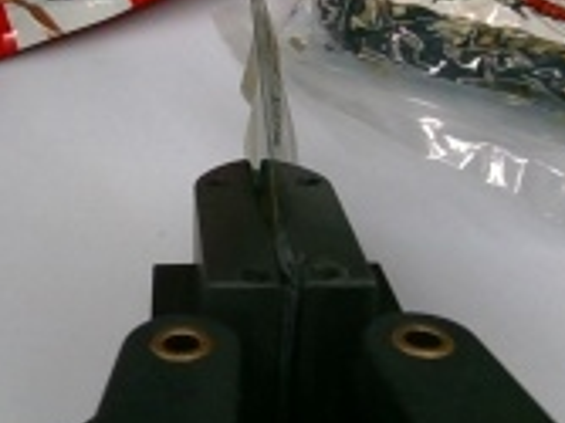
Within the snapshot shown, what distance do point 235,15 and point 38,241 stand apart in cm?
14.4

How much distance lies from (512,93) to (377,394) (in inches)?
9.96

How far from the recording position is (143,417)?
61 mm

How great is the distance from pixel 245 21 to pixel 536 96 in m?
0.133

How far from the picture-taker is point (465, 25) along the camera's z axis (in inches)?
12.55

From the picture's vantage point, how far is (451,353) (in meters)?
0.073

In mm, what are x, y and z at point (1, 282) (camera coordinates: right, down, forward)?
(-110, 28, 278)

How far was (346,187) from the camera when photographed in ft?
0.971

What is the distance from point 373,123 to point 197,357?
251 mm

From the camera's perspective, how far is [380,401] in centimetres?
7.0

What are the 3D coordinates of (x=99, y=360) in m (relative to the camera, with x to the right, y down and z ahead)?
(-0.066, 0.053, 0.260)

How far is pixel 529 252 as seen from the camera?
0.915 feet

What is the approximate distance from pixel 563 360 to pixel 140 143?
17.9 centimetres

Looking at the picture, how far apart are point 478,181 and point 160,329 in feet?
0.788

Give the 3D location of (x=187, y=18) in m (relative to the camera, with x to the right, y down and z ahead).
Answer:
(-0.046, -0.094, 0.349)

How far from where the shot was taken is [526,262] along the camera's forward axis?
277mm

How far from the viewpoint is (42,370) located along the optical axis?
259 millimetres

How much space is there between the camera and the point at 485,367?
0.071 meters
